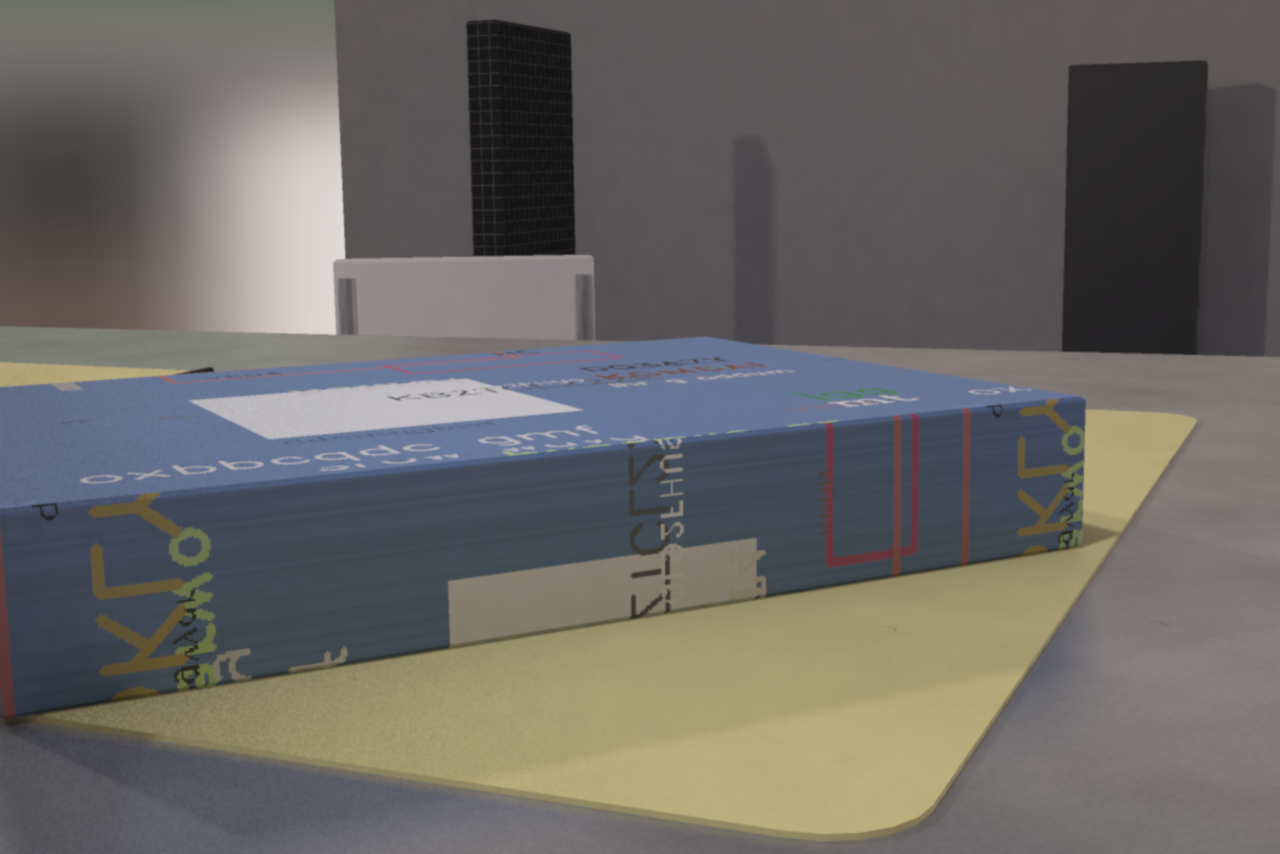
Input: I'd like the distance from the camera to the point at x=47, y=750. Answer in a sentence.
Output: It's about 9.3 inches away.
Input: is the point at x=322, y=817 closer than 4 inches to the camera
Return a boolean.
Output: False
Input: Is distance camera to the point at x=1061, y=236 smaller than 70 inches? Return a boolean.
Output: False
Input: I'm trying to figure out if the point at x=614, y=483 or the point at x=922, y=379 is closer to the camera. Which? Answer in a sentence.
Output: The point at x=614, y=483 is in front.
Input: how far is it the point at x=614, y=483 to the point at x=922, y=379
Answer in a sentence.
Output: The distance is about 4.2 inches.
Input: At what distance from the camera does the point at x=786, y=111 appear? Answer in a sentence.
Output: That's 183.1 inches.
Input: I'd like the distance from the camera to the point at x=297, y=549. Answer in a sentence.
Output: I'd estimate 10.4 inches.
